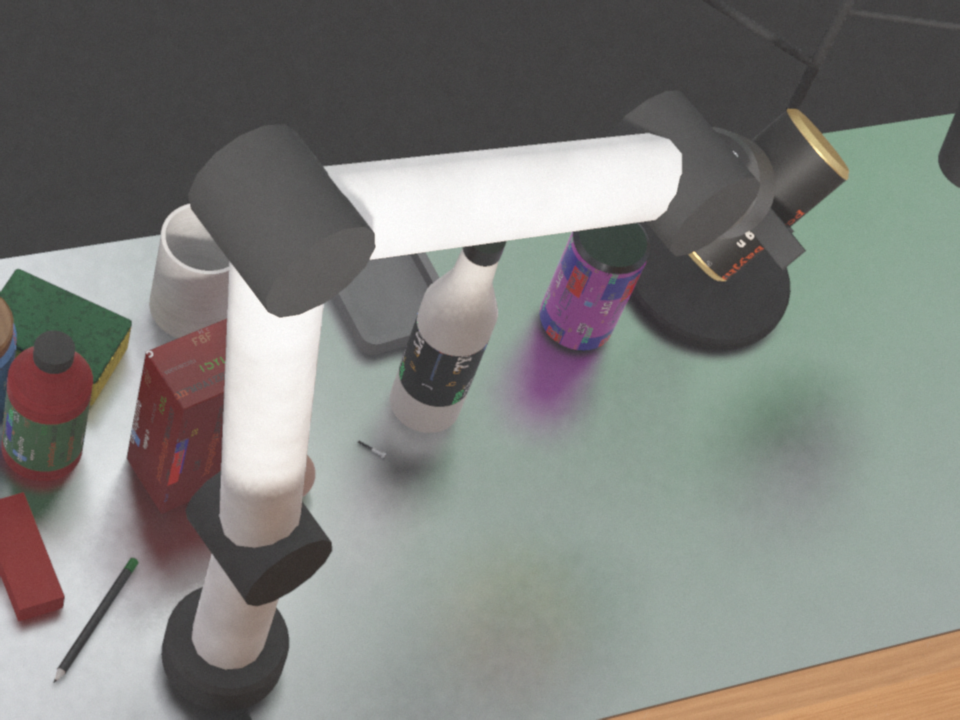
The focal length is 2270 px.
Operator: In this picture, how far from the camera is the bottle located at x=46, y=408, in m?
Robot: 1.68 m
Operator: The spot at x=741, y=299: less than 4 m from camera?
Robot: yep
Operator: How far does the camera sit from the block located at x=26, y=562, in m?
Robot: 1.70 m
Operator: Report the depth value at the pen located at x=96, y=618. (Unit: m)
Robot: 1.70 m
Operator: i need the depth for the spot at x=24, y=529
(Unit: m)
Robot: 1.71 m
Operator: The pen located at x=96, y=618 to the block located at x=26, y=562, how far, in m?
Robot: 0.07 m
